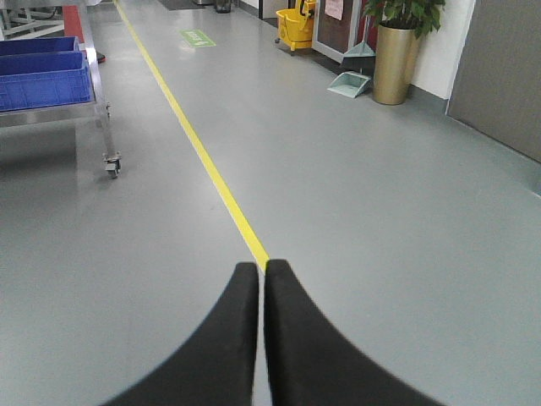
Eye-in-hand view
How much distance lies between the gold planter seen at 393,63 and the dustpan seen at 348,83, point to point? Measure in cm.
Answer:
about 46 centimetres
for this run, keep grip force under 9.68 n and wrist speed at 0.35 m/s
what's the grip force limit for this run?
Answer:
the grip force has to stay under 9.68 n.
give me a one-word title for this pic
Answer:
hallway
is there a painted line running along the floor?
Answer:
yes, there is
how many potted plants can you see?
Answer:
just one
